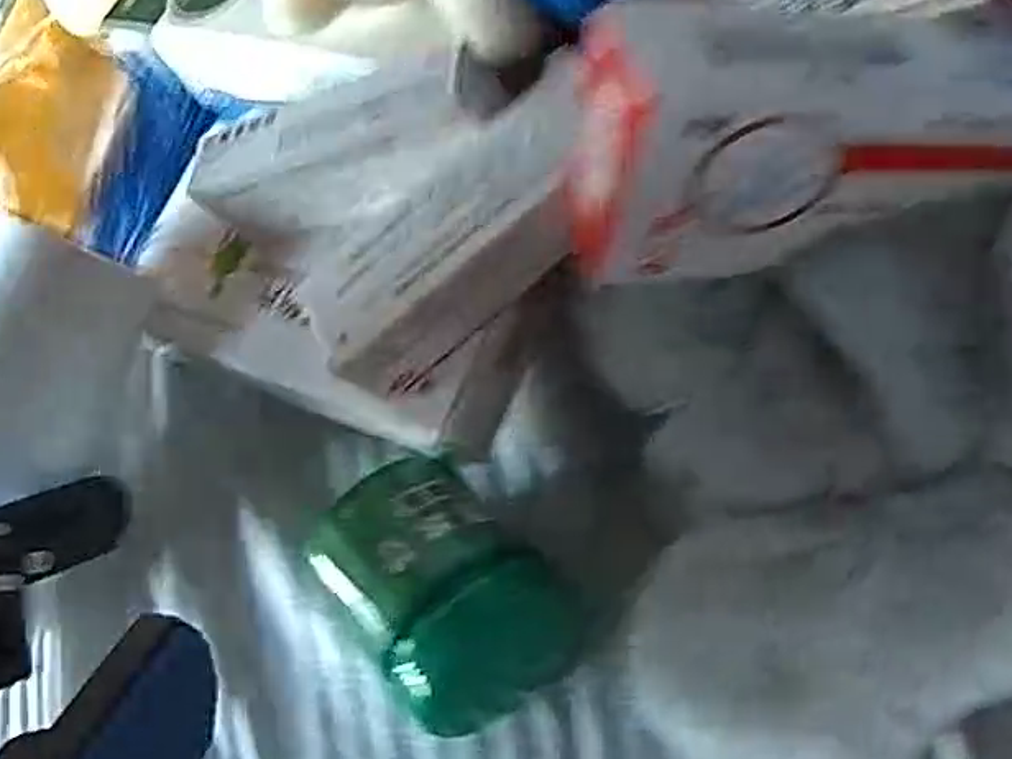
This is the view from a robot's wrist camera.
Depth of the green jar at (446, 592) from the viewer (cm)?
17.0 cm

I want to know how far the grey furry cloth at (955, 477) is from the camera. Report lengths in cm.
15.2 cm

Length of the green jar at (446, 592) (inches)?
2.0 in

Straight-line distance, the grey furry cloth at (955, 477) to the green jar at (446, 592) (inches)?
3.4 in

